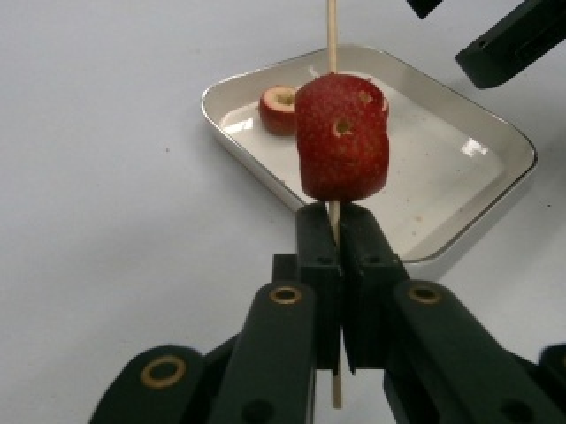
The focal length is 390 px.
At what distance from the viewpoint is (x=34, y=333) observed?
13.4 cm

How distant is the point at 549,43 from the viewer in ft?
0.505

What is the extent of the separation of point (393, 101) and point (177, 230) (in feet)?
0.565

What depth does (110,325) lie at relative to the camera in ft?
0.453

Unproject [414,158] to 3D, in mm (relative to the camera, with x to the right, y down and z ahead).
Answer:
(76, -31, 220)

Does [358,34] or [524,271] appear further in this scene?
[358,34]

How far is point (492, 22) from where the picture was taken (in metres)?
0.396

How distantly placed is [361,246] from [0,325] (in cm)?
13.0

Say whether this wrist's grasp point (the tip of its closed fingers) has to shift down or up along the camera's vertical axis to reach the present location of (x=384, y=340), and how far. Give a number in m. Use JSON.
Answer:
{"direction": "down", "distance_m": 0.018}

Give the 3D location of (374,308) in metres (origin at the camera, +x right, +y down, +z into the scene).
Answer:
(0.018, 0.019, 0.074)

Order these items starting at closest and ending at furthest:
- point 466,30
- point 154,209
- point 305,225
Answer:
point 305,225 → point 154,209 → point 466,30

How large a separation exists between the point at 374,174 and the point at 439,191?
0.419 feet

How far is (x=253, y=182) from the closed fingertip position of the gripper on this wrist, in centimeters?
8.8

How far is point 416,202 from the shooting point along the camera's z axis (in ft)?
0.642

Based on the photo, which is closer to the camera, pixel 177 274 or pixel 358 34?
pixel 177 274

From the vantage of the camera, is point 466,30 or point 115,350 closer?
point 115,350

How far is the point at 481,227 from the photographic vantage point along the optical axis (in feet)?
0.634

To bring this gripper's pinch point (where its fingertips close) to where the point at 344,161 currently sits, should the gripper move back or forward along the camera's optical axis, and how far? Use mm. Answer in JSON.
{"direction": "back", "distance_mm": 24}

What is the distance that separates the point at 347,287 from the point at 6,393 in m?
0.115

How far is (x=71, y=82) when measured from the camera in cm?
23.4

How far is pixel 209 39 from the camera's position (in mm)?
290

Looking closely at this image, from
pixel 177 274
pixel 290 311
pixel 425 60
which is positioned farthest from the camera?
pixel 425 60

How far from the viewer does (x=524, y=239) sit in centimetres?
19.1

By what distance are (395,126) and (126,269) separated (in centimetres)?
17.6

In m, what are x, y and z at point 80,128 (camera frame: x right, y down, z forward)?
(-0.109, -0.045, 0.207)

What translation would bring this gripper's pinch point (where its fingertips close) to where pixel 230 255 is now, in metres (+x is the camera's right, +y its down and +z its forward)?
(-0.034, 0.011, 0.051)

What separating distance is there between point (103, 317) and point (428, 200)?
15.9cm
